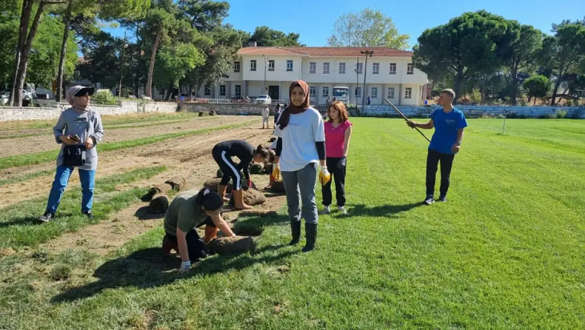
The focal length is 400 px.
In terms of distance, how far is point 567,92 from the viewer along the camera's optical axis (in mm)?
75625

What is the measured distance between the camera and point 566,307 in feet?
10.6

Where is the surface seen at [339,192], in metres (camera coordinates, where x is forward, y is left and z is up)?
(6.06, -0.71, -0.41)

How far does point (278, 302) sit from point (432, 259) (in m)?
1.80

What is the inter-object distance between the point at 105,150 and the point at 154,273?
32.8 ft

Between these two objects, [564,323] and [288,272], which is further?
[288,272]

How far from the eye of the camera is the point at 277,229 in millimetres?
5254

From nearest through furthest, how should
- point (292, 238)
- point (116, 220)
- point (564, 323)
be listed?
point (564, 323) < point (292, 238) < point (116, 220)

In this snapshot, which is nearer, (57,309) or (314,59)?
(57,309)

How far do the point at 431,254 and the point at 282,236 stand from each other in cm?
174

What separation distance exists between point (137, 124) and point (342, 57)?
39.9 metres

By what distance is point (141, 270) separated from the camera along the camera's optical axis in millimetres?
3986

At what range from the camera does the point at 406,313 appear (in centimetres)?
313

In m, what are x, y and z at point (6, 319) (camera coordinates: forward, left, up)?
(3.07, 2.18, -1.18)

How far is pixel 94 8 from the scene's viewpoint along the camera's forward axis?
25609mm

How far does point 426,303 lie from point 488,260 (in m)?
1.30

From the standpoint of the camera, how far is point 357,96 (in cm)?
5991

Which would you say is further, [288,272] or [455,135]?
[455,135]

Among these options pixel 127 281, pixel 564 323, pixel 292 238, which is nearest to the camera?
pixel 564 323

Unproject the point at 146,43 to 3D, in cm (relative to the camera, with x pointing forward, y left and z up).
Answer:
(4966, 1804, 1495)

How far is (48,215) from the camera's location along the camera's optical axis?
5.44 m

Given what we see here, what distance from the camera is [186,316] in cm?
310

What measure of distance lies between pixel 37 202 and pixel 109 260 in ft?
10.4
